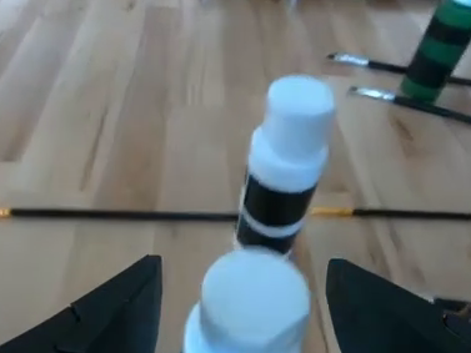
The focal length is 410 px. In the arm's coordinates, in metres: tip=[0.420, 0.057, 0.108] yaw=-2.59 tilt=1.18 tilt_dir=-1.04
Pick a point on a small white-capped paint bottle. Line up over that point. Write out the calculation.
Small white-capped paint bottle: pixel (245, 334)
Where the gripper would land: (248, 283)
Gap right in the image ~ -0.003 m
Gap up in the image ~ -0.020 m
Image right, in the arm's axes = (cos(yaw), sin(yaw)) = (cos(-2.59), sin(-2.59)) = (-0.852, -0.524)
Image up, in the arm's axes = (-sin(yaw), cos(yaw)) = (0.524, -0.852)
Move = gap right * image right + gap up * image up = -0.003 * (-0.852, -0.524) + (-0.020) * (0.524, -0.852) = (-0.008, 0.019) m
Target = tip + move = (0.420, 0.057) + (-0.008, 0.019) = (0.412, 0.076) m
Length of the move = sqrt((-0.008)**2 + 0.019**2) = 0.021 m
Lined up already (within 0.02 m)? 0.021 >= 0.02, so no
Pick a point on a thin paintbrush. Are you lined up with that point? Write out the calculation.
Thin paintbrush: pixel (123, 215)
Where the gripper would land: (248, 283)
Gap right in the image ~ -0.059 m
Gap up in the image ~ 0.104 m
Image right, in the arm's axes = (cos(yaw), sin(yaw)) = (cos(-2.59), sin(-2.59)) = (-0.852, -0.524)
Image up, in the arm's axes = (-sin(yaw), cos(yaw)) = (0.524, -0.852)
Move = gap right * image right + gap up * image up = -0.059 * (-0.852, -0.524) + 0.104 * (0.524, -0.852) = (0.105, -0.058) m
Target = tip + move = (0.420, 0.057) + (0.105, -0.058) = (0.525, -0.001) m
Length of the move = sqrt(0.105**2 + (-0.058)**2) = 0.120 m
Lined up (within 0.02 m)? 0.120 >= 0.02, so no
